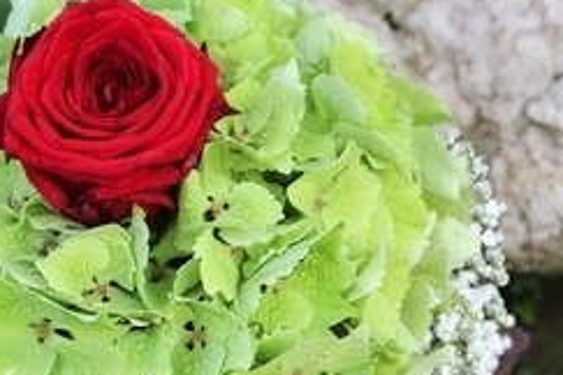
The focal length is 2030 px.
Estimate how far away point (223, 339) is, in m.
0.537
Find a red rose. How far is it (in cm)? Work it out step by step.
Position in the image: (107, 109)
Edge pixels: (15, 158), (207, 56)
Apparent size = √((207 − 15)² + (158 − 56)²) = 217 px
Actual size ≈ 5.6 cm
Depth = focal length × actual size ÷ apparent size = 2030 × 5.6 ÷ 217 = 52.4 cm
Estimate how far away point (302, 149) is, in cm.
55.5
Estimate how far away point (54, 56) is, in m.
0.524
